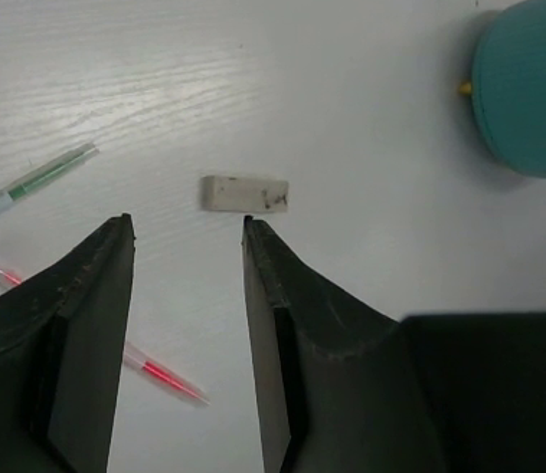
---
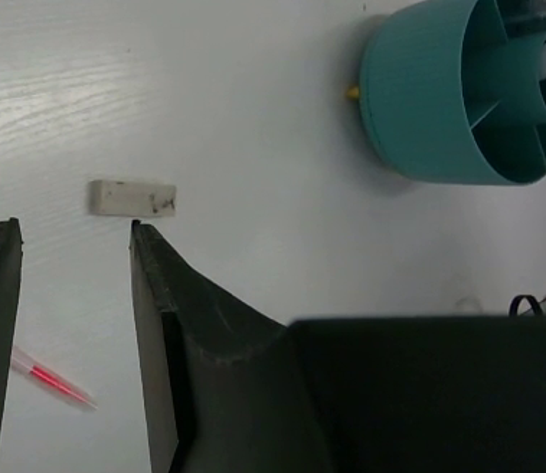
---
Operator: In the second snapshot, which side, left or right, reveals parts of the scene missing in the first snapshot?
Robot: Right
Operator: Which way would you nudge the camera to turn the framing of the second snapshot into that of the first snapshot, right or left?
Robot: Left
